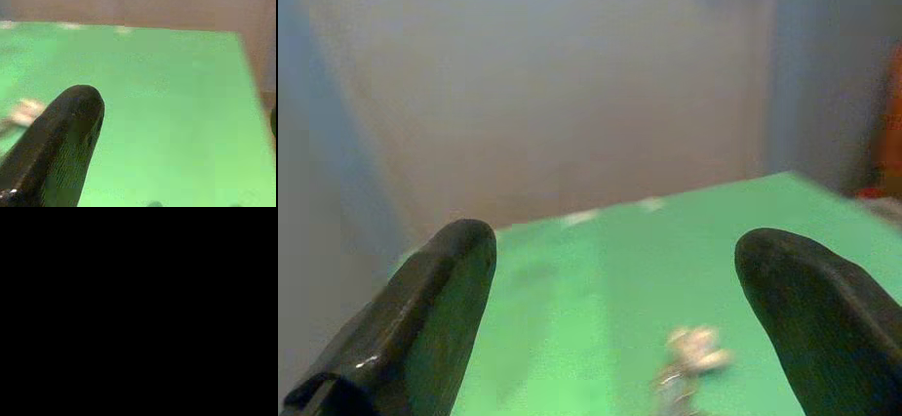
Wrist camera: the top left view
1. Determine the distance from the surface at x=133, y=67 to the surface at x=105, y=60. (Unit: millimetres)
62 mm.
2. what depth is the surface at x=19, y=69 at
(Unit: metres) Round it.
0.50 m.
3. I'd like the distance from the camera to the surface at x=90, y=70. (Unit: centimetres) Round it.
49 cm.
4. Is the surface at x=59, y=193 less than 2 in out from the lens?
Nope.
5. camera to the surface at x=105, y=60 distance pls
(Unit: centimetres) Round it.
52 cm.
